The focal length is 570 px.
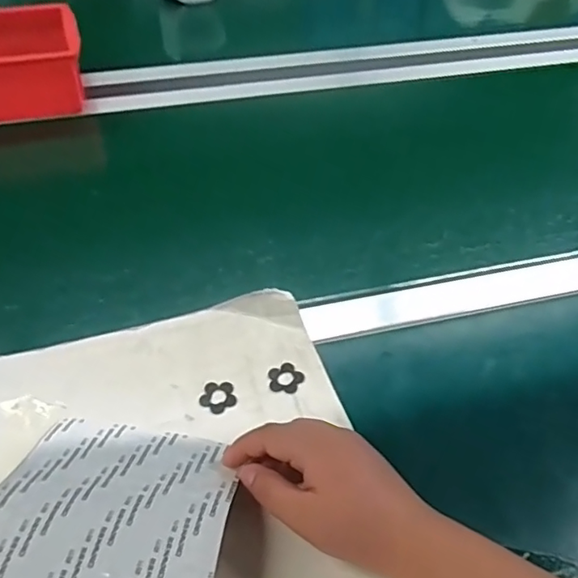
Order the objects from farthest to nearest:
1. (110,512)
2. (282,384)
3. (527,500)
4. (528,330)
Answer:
(528,330), (282,384), (527,500), (110,512)

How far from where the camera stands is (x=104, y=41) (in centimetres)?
142.4

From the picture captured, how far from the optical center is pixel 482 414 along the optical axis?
1.355 feet

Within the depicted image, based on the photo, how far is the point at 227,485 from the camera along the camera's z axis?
330 millimetres

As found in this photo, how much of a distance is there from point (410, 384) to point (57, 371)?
26.5 cm

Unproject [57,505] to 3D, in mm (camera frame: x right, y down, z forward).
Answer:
(-129, 122, 309)

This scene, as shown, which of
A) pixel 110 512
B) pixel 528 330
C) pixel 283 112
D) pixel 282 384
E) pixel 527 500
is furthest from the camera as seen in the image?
pixel 283 112

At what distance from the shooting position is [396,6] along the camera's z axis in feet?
7.43

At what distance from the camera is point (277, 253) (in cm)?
53.9

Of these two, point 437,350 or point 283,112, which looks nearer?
point 437,350

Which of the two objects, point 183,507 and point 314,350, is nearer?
point 183,507

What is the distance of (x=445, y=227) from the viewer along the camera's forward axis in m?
0.58

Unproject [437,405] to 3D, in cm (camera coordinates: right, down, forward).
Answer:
(11.0, 8.7, 41.7)

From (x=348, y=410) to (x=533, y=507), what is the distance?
0.14 metres

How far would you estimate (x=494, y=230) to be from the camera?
0.58 m

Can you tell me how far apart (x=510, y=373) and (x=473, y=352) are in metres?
0.03

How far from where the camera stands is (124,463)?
0.34 m

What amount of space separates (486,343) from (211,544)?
0.898 feet

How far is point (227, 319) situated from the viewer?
46.3 centimetres

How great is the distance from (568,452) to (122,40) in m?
1.42

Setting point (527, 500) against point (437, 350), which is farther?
point (437, 350)

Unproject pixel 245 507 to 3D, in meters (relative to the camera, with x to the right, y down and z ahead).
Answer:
(-0.026, 0.132, 0.332)

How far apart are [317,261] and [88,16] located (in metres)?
1.12
